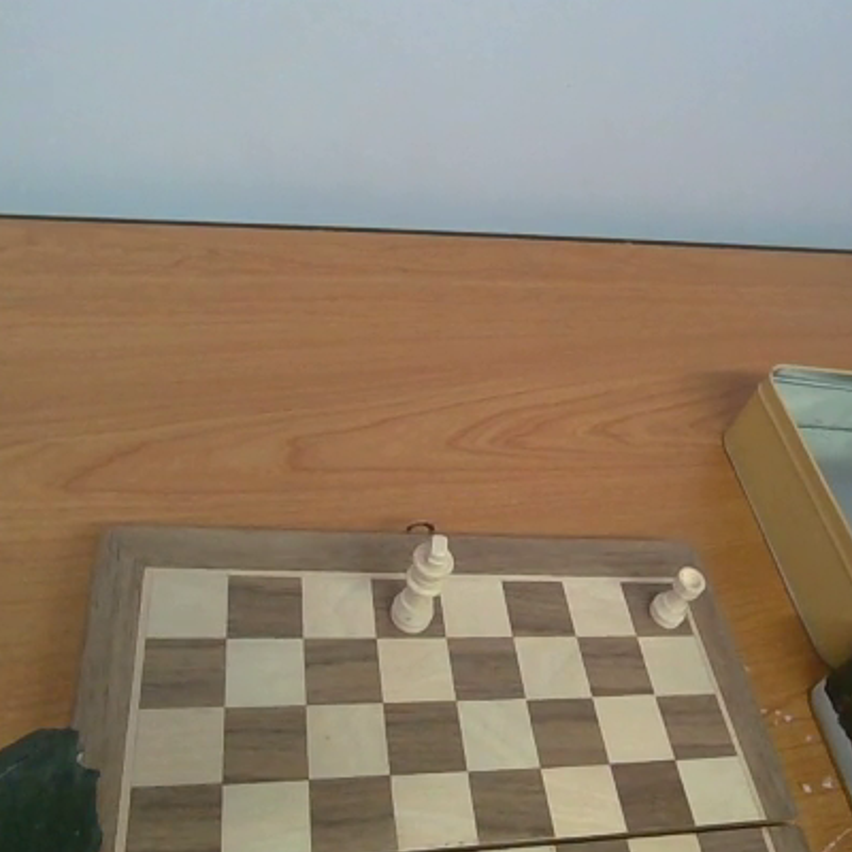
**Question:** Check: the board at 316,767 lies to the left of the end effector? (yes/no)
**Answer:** Yes.

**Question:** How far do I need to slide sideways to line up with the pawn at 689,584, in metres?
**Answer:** 0.095 right

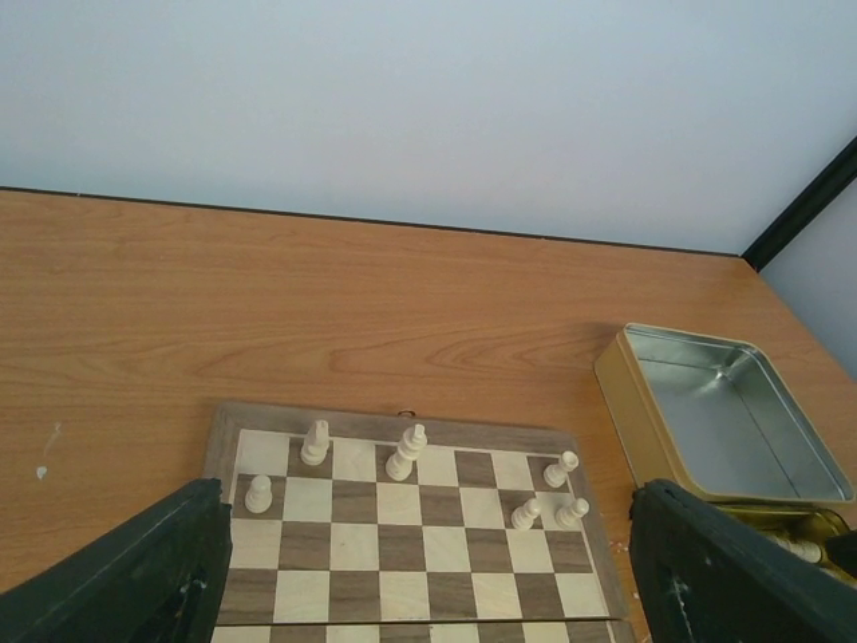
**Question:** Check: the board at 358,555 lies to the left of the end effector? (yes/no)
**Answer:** Yes.

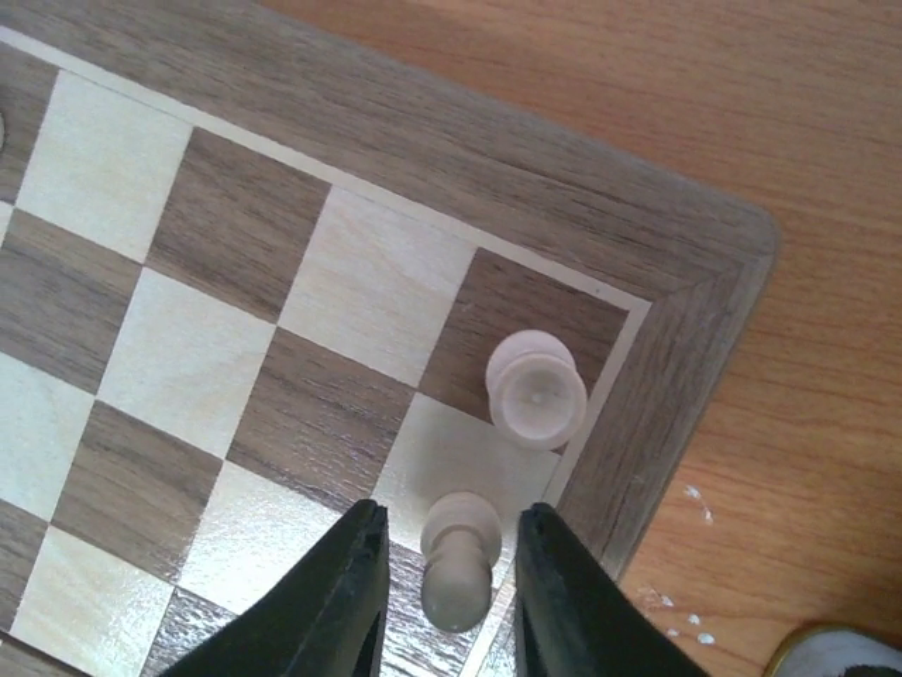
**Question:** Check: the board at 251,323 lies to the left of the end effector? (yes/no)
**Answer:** Yes.

